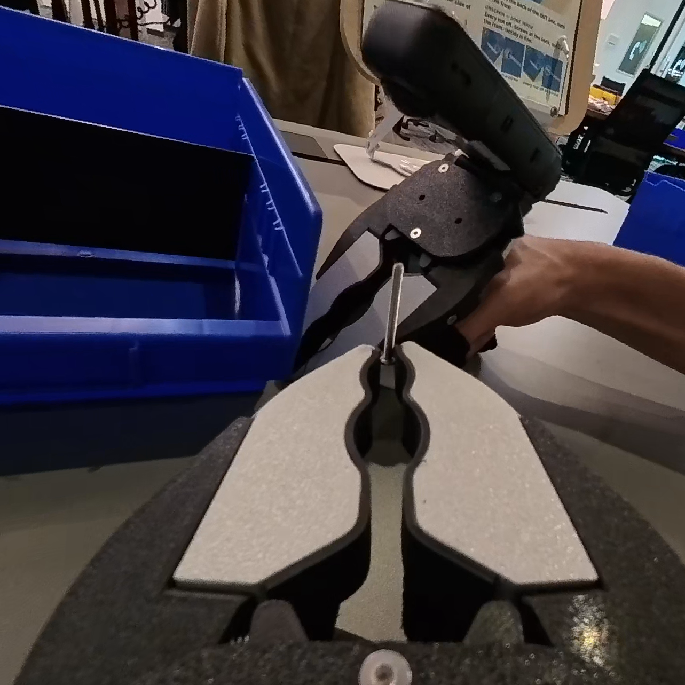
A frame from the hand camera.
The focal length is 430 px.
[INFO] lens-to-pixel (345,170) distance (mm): 593
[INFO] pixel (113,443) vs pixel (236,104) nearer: pixel (113,443)
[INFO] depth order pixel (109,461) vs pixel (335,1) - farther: pixel (335,1)
